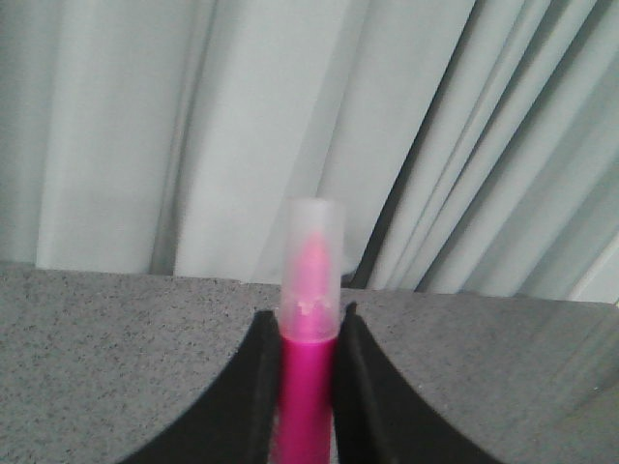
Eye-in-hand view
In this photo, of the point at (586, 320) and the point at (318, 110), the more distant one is the point at (586, 320).
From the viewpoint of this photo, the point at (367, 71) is 0.43 m away.
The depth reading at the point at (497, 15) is 0.43 m.
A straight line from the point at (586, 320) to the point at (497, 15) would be 0.51 m long.
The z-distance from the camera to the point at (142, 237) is 0.42 m.
